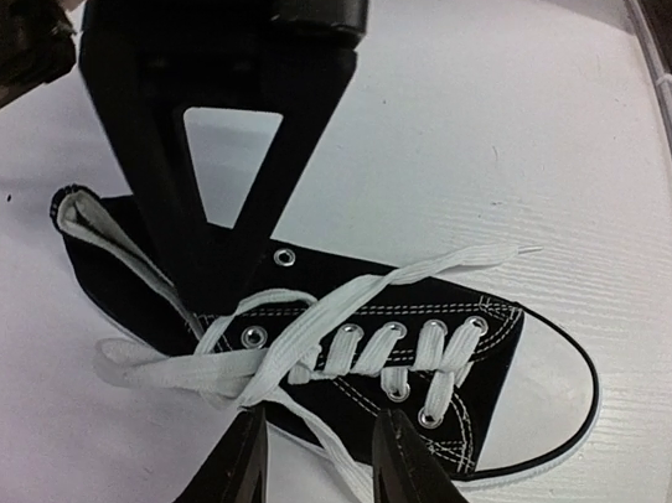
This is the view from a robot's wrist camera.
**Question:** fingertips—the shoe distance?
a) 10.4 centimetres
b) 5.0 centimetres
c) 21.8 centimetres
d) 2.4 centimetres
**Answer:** b) 5.0 centimetres

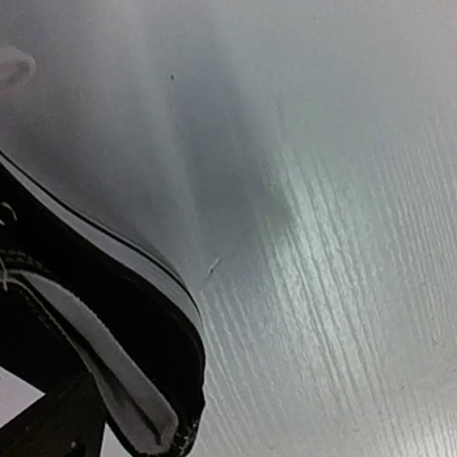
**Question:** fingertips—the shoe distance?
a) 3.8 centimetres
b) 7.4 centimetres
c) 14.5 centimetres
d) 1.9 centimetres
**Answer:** b) 7.4 centimetres

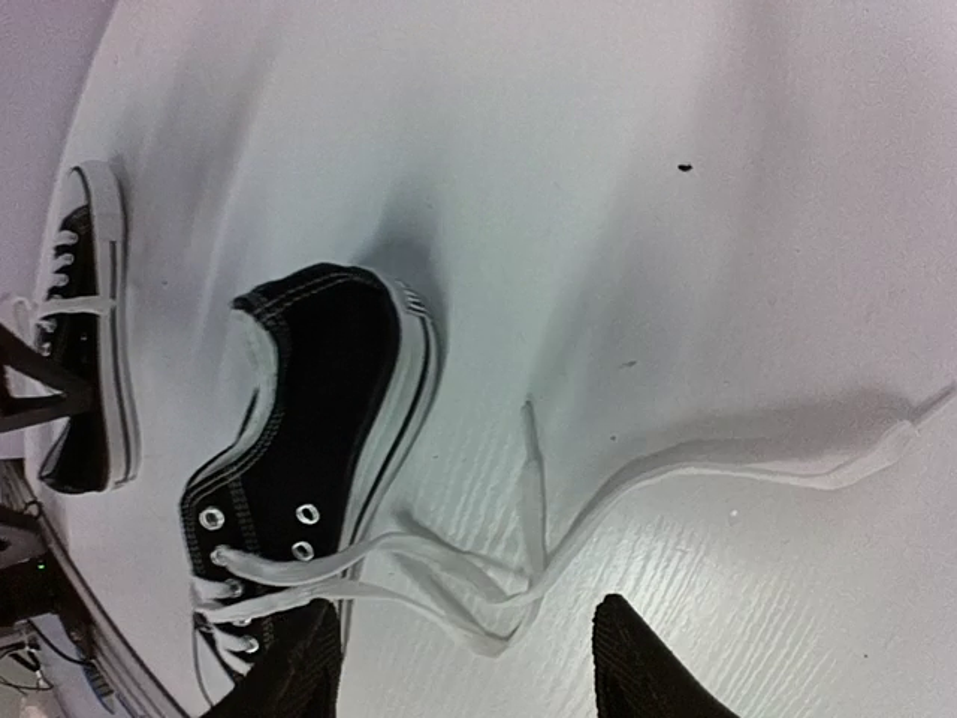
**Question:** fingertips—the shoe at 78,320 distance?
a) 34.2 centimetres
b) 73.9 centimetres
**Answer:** a) 34.2 centimetres

